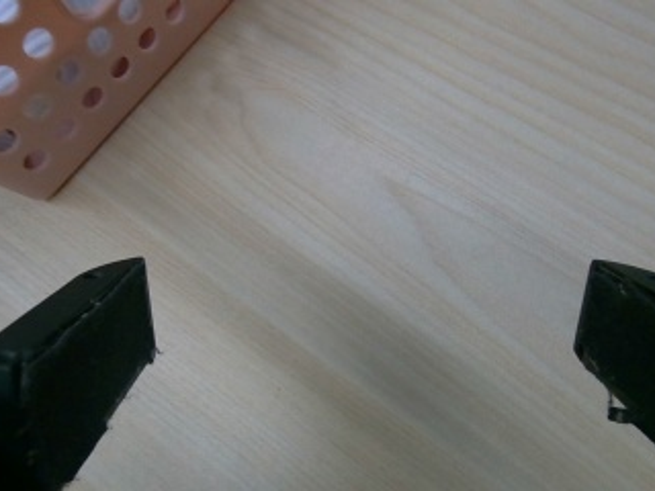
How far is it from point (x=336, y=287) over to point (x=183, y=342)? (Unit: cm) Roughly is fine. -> 6cm
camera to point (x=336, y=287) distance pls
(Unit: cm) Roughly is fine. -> 16cm
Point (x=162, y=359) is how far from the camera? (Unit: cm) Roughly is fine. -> 16cm
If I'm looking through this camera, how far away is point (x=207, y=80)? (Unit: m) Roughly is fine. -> 0.19m
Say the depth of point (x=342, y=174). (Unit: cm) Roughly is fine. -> 17cm
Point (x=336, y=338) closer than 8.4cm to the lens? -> no
